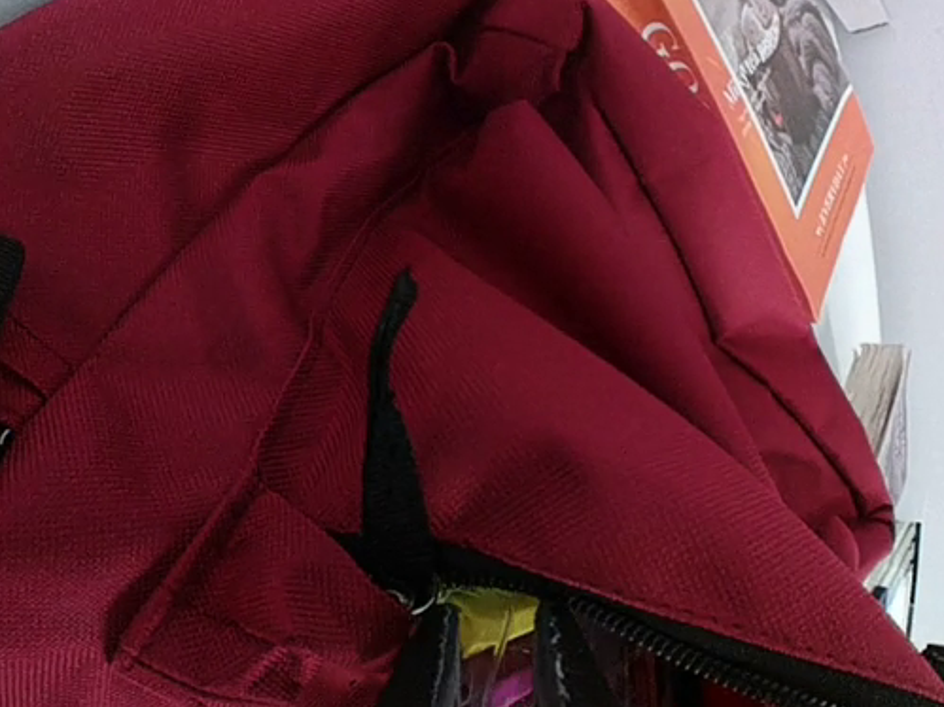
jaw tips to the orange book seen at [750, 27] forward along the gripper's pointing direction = 26.0 centimeters
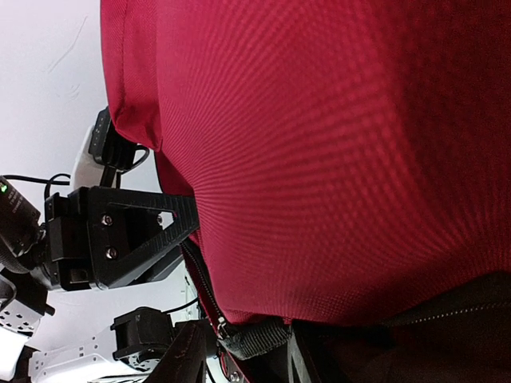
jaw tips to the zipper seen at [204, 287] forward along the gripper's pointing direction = 4.4 centimeters
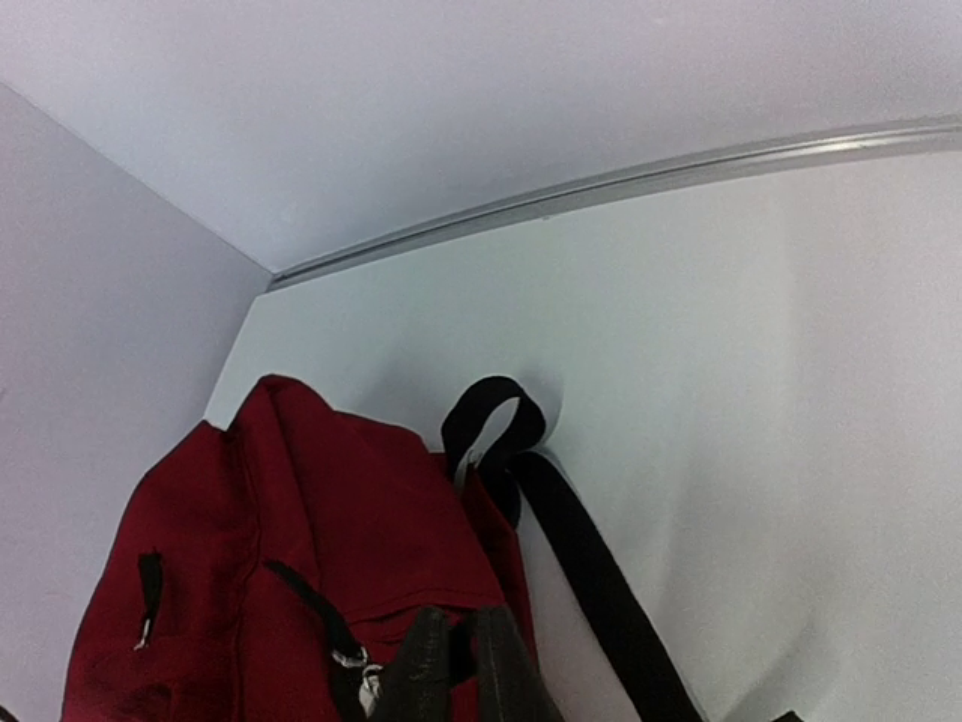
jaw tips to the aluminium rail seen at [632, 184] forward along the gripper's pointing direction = 29.3 centimeters
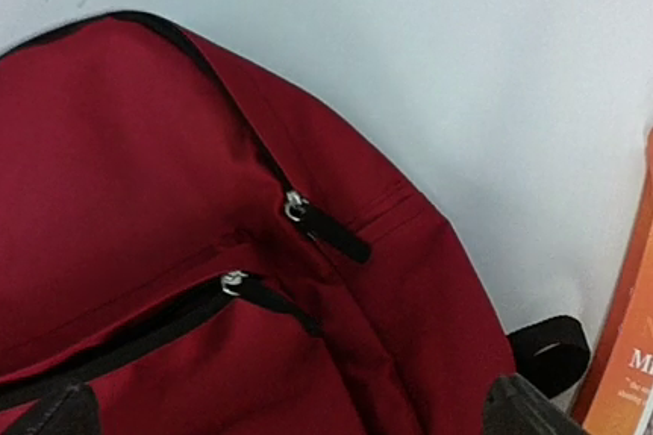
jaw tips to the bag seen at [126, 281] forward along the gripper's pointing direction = 15.6 centimeters
